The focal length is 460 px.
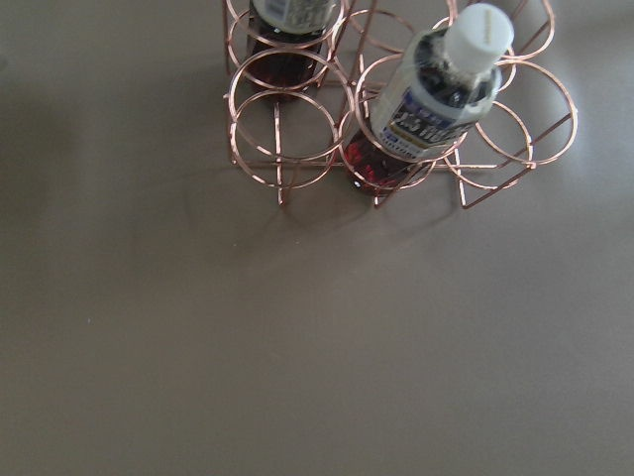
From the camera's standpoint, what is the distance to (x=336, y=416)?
40.3 cm

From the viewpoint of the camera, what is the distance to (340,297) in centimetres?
43.4

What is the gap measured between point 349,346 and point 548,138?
337 mm

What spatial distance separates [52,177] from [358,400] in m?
0.341

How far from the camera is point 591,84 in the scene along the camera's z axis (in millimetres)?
564

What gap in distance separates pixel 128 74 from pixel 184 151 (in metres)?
0.100

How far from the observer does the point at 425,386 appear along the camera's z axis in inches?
16.72

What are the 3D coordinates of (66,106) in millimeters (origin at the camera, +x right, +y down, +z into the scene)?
(-239, -128, 438)

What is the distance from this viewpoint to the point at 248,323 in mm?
412

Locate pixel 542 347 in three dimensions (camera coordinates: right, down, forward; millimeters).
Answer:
(222, 105, 455)

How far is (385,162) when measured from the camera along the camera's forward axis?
1.248 ft

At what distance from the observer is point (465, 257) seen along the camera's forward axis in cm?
46.9

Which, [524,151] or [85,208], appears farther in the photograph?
[524,151]

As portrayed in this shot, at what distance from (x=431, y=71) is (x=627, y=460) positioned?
41.5 cm

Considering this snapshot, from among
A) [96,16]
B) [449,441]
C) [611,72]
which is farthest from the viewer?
[611,72]

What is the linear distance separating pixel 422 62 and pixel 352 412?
0.951 feet

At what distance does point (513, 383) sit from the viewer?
1.439ft

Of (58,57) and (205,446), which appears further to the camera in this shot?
(58,57)

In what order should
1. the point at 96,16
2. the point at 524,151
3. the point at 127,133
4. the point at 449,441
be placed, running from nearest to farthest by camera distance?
the point at 449,441, the point at 127,133, the point at 96,16, the point at 524,151

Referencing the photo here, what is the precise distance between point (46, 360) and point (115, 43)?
312mm

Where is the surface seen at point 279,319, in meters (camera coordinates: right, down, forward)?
(-0.034, 0.072, 0.418)

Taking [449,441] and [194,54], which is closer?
[449,441]

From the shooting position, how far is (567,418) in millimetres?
437
